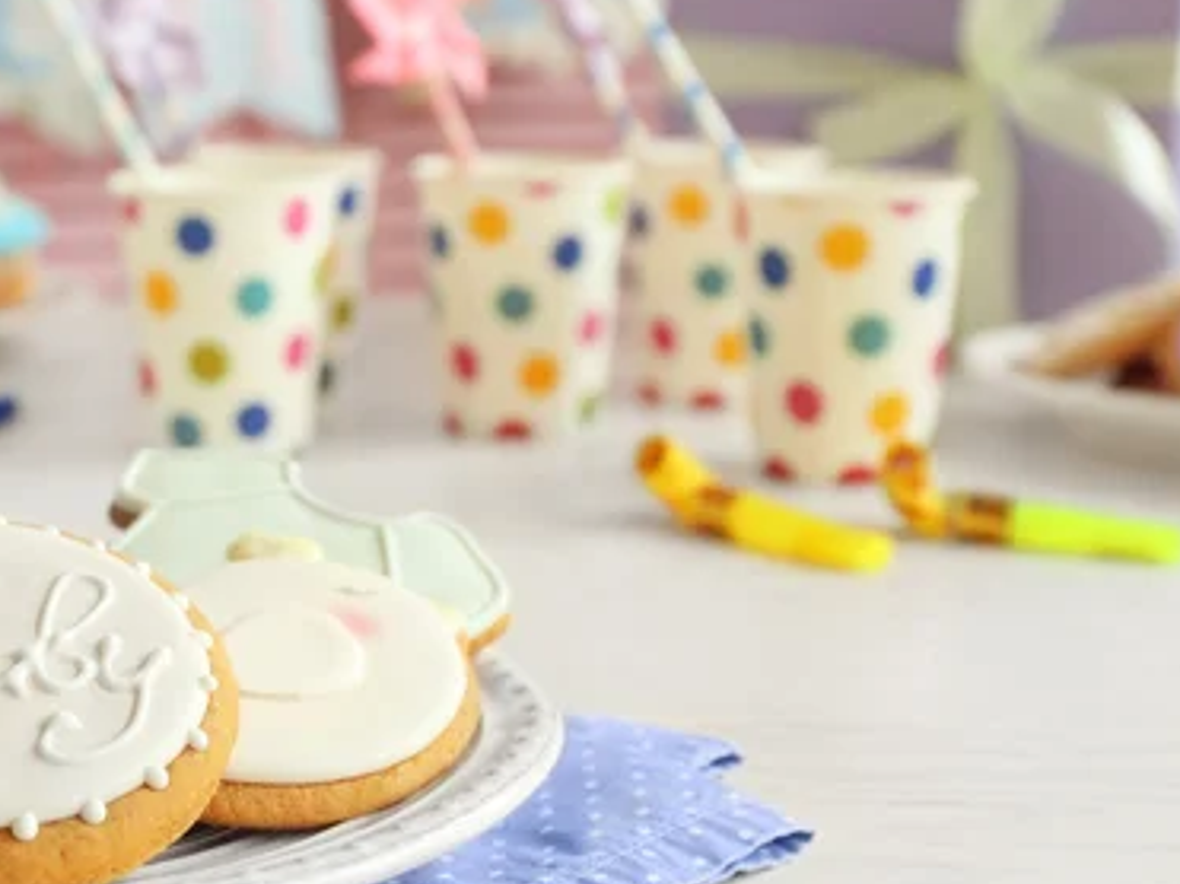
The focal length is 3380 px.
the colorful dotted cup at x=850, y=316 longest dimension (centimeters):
8.8
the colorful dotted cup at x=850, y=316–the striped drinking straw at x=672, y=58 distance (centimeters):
10.4
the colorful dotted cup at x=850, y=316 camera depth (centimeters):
95.1
